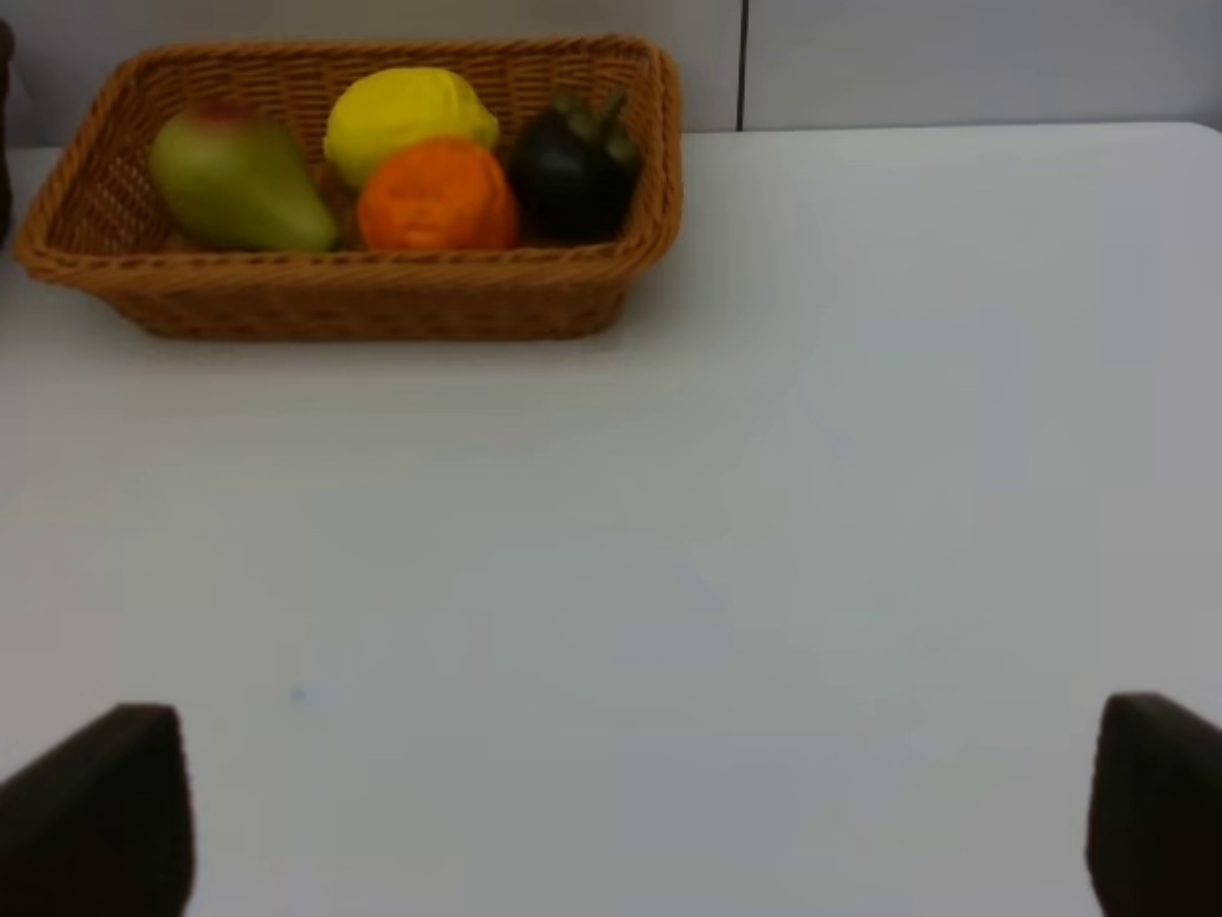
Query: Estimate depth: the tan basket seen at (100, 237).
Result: 21.7 in
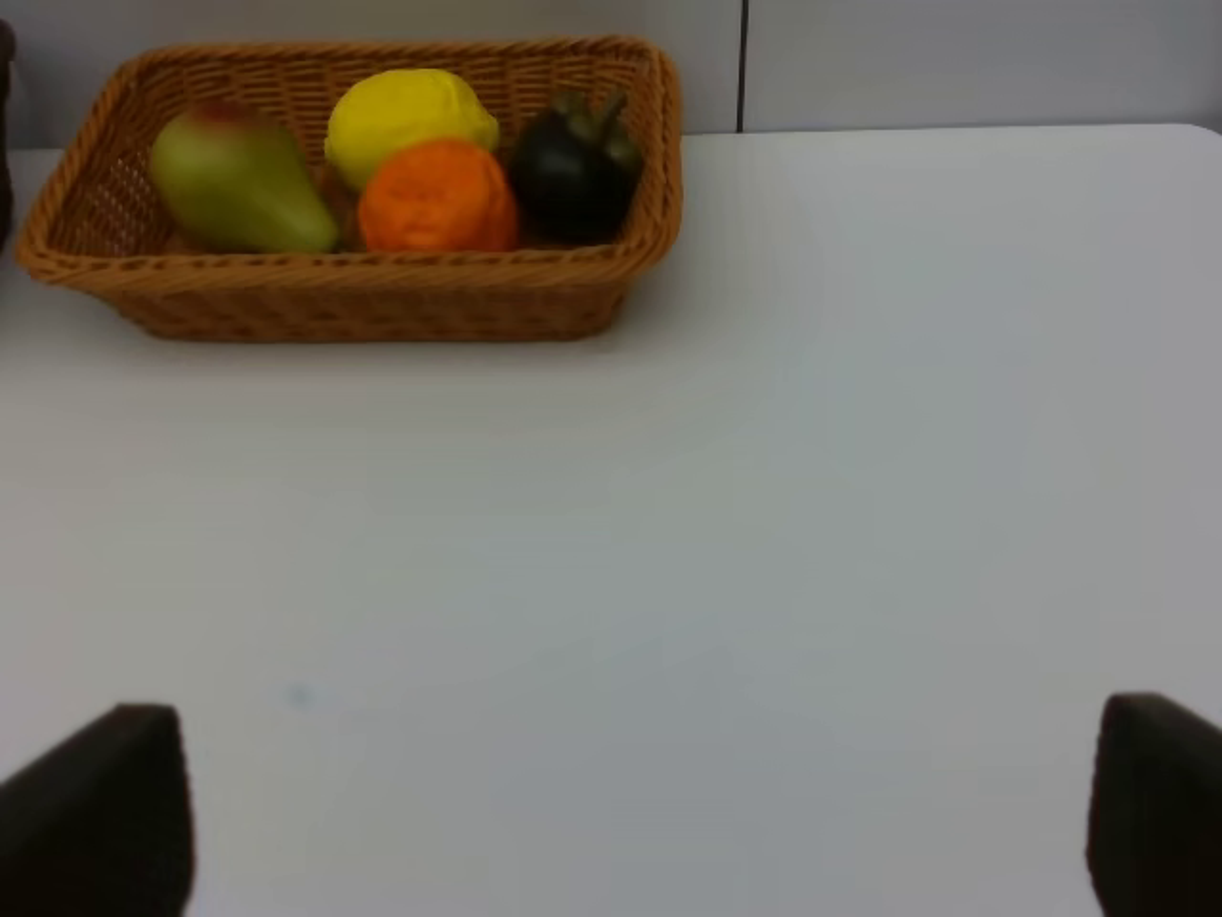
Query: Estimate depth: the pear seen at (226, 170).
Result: 21.4 in
